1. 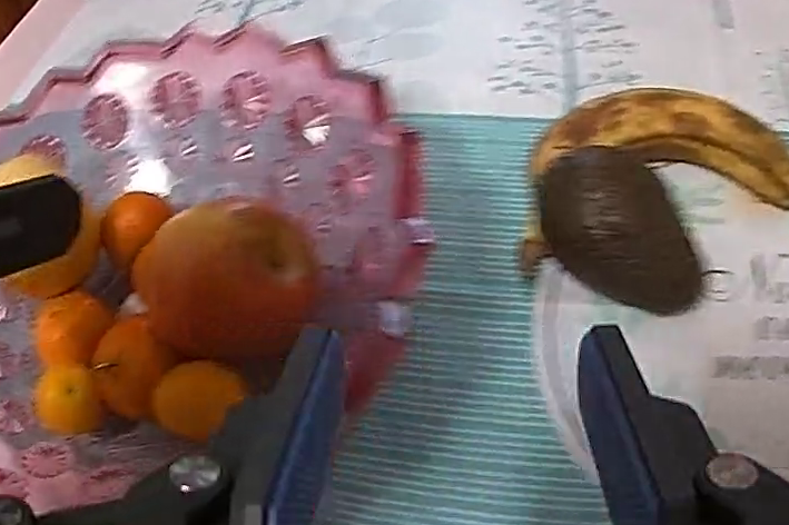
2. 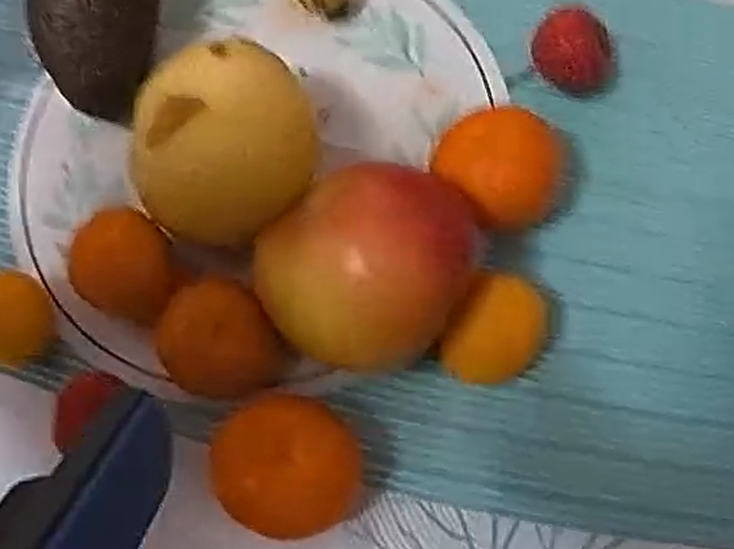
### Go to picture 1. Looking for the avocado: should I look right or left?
right

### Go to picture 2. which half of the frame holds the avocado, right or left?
left

